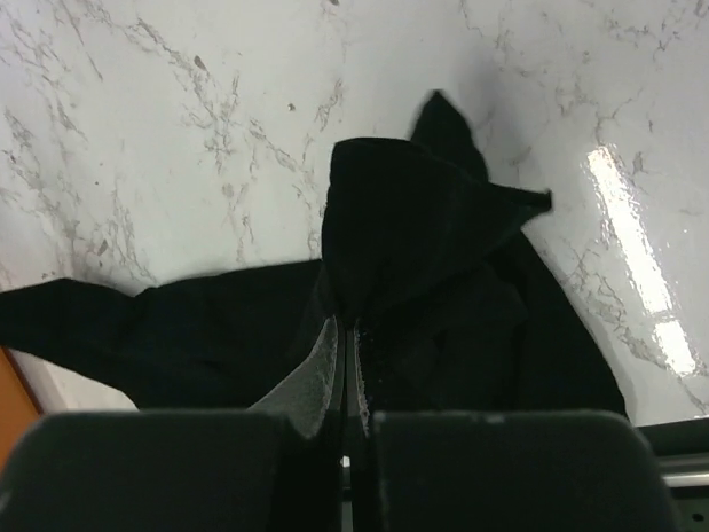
Query: Looking at this photo, what's the depth of the spot at pixel [680, 361]?
[A] 285 mm
[B] 572 mm
Result: A
Query: Work out how far the spot at pixel [682, 40] is from the camera's viewpoint.
[A] 241 mm
[B] 402 mm
Result: A
Query: Give me the depth of the spot at pixel [701, 409].
[A] 288 mm
[B] 462 mm
Result: A
Query: Please tell me the depth of the spot at pixel [557, 63] as seen from the camera.
[A] 459 mm
[B] 268 mm
Result: B
Query: how far is it the spot at pixel [557, 63] to the spot at pixel [50, 146]
[A] 493 mm
[B] 258 mm
[C] 135 mm
Result: A
Query: In this image, which is closer: the spot at pixel [308, 364] or the spot at pixel [10, 189]?
[A] the spot at pixel [308, 364]
[B] the spot at pixel [10, 189]
Result: A
Query: Find the distance between the spot at pixel [50, 146] and the camera.
[A] 718 mm
[B] 475 mm
Result: B
